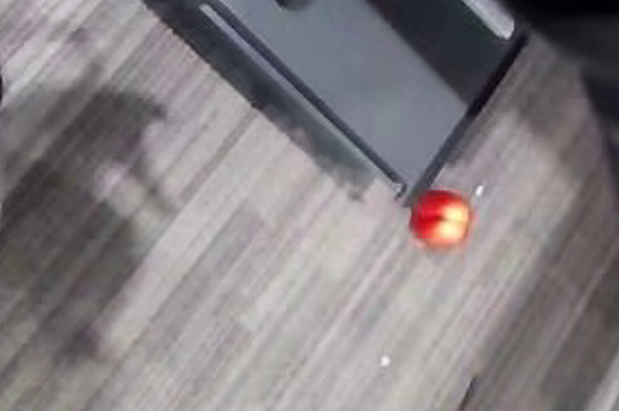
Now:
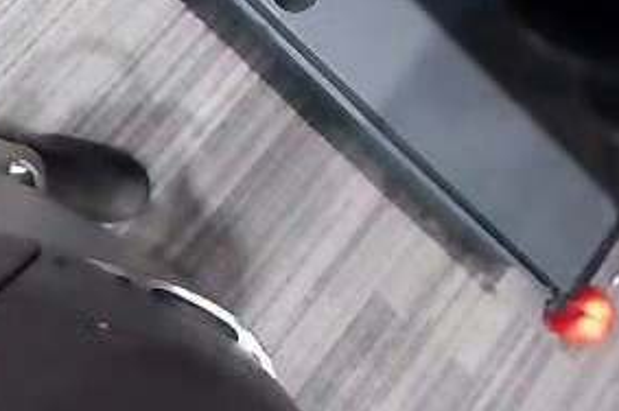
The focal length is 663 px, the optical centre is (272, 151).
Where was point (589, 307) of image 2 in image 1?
[447, 211]
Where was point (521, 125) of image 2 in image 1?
[370, 21]
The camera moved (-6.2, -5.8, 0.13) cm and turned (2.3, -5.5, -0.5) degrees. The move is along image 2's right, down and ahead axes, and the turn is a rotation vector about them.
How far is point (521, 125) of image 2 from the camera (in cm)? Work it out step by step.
Match in image 1: (370, 21)
Lens distortion: small
Without the rotation = (370, 21) rotated by (-2.3, 5.5, 0.5) degrees = (436, 47)
Parallax in x = 436 - 521 = -85 px
Pixels from centre = 436 - 272 = 164 px
Depth = (focal length · move right - pixels from centre · move ahead) / parallax = (663 · (-6.2) - 164 · 0.13) / (-85) = (-4110.6 - 21.32) / (-85) = -4131.92 / (-85) = 48.6 cm
